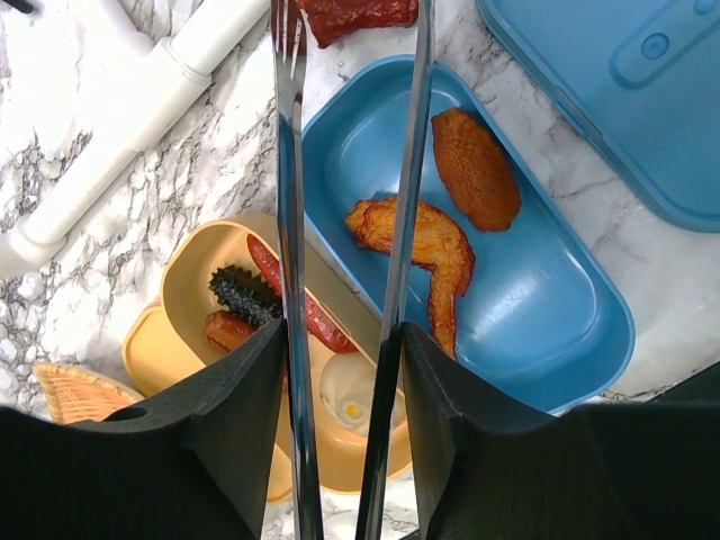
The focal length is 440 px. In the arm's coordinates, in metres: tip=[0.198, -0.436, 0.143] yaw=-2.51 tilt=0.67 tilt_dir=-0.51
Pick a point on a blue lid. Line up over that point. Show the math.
Blue lid: at (628, 70)
Spot straight below the gripper: (411, 260)
Error right in the image ≈ 0.096 m
Error up in the image ≈ 0.094 m
Image right, in the arm's axes = (cos(yaw), sin(yaw)) = (cos(-2.51), sin(-2.51)) = (-0.807, -0.590)
Image up, in the arm's axes = (-sin(yaw), cos(yaw)) = (0.590, -0.807)
Move = error right × image right + error up × image up = 0.096 × (-0.807, -0.590) + 0.094 × (0.590, -0.807) = (-0.022, -0.132) m
Target = tip + move = (0.198, -0.436) + (-0.022, -0.132) = (0.176, -0.568) m
Length of the move = √((-0.022)² + (-0.132)²) = 0.134 m
Lined up before the move (within 0.02 m)? 0.134 ≥ 0.02, so no
